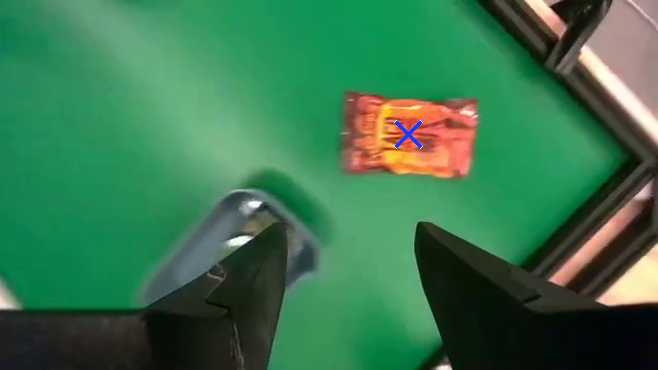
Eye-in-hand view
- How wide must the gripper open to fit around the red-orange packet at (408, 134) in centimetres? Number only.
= 7
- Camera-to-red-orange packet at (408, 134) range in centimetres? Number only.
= 32
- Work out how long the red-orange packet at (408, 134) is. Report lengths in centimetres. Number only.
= 12
